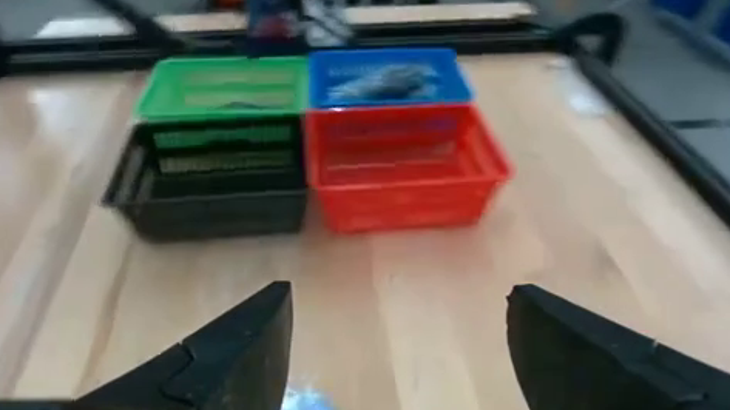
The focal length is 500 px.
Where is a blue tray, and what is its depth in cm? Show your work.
Location: (337, 67)
Edge pixels: (311, 80), (462, 74)
Span in the image = √((462 − 311)² + (80 − 74)²) = 151 px
Real span ≈ 14.6 cm
Depth = focal length × real span ÷ span in the image = 500 × 14.6 ÷ 151 = 48.3 cm
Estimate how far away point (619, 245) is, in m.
0.394
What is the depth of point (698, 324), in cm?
33.9
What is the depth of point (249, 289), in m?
0.361
